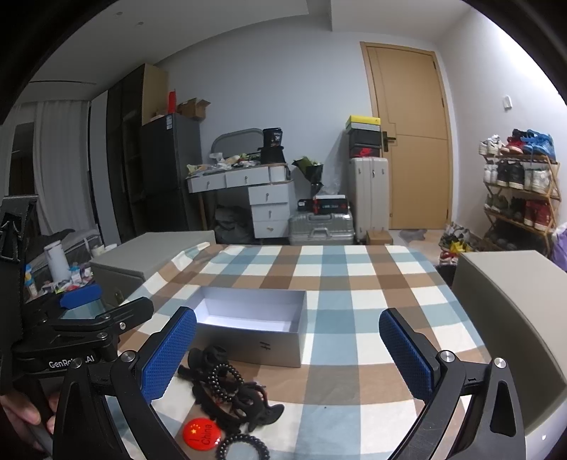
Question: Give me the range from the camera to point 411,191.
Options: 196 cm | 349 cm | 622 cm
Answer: 196 cm

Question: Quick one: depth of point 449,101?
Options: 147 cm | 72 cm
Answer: 147 cm

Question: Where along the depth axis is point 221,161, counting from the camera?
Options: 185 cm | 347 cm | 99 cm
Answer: 185 cm

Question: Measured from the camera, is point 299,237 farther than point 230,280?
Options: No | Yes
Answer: Yes

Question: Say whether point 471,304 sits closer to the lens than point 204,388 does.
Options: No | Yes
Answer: No

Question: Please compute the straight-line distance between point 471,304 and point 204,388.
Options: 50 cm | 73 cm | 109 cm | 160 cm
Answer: 50 cm

